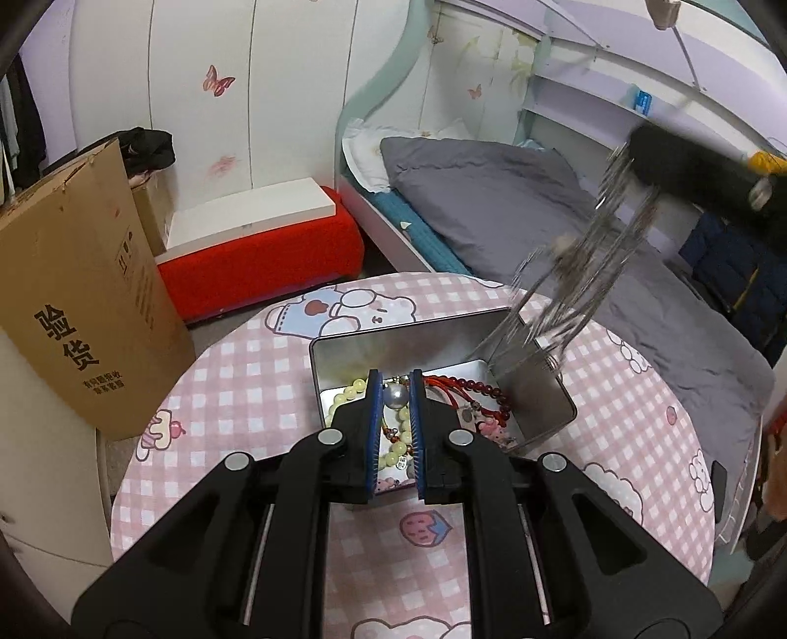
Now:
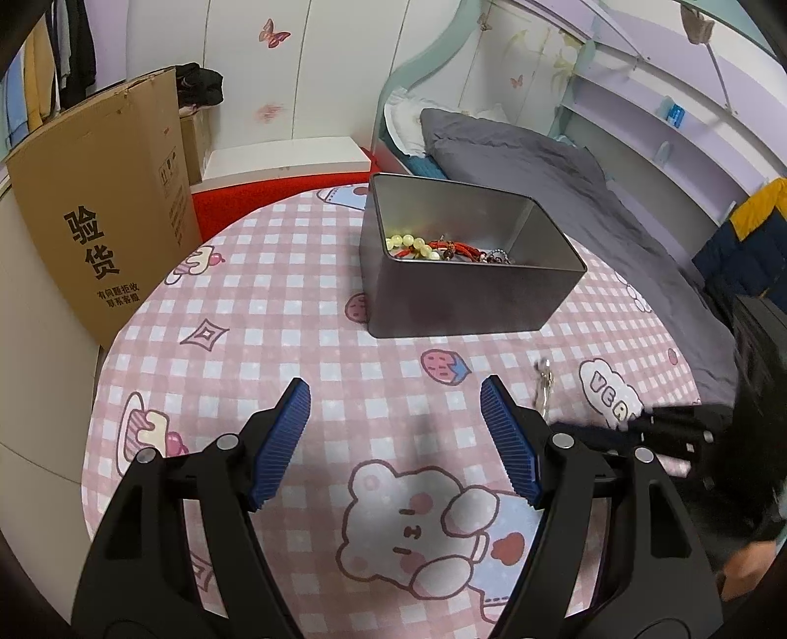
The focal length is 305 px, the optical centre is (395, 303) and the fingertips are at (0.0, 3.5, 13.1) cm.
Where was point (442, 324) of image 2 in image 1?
[415, 487]
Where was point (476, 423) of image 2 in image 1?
[459, 573]
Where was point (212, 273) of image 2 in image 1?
[177, 448]
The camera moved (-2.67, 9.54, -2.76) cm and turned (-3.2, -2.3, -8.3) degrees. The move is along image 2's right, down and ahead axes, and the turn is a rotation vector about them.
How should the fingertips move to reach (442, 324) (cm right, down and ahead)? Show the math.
Match in image 1: (415, 487)
Lens distortion: too large to triangulate
Depth by eye ~ 19.3 cm
Right of the camera = (x - centre x) * depth / focal length = (442 - 395) * 19.3 / 305 = 3.0 cm
Down from the camera = (y - centre y) * depth / focal length = (324 - 303) * 19.3 / 305 = 1.3 cm
From the fingertips = (right, down, depth) - fingertips = (3.0, 1.3, 19.3) - (0.0, 3.5, 13.1) = (3.0, -2.2, 6.2) cm
If I closed now, would that point be between the fingertips? no
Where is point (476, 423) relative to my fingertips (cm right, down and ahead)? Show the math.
Match in image 1: (459, 573)
Lens distortion: too large to triangulate
Depth by eye ~ 16.6 cm
Right of the camera ~ 4.8 cm
Down from the camera ~ 7.1 cm
From the fingertips = (right, down, depth) - fingertips = (4.8, 7.1, 16.6) - (0.0, 3.5, 13.1) = (4.8, 3.6, 3.5) cm
If I closed now, would that point be between the fingertips? no
